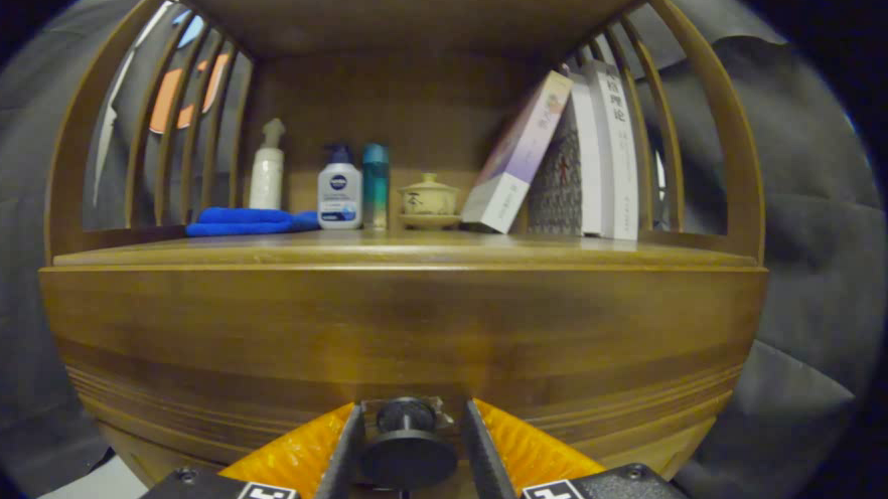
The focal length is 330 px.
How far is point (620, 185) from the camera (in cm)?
28.9
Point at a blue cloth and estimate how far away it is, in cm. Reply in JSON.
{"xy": [224, 222], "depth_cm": 32.9}
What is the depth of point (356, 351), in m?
0.15
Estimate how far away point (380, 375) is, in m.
0.15
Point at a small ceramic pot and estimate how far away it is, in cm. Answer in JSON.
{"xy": [429, 197], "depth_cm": 40.6}
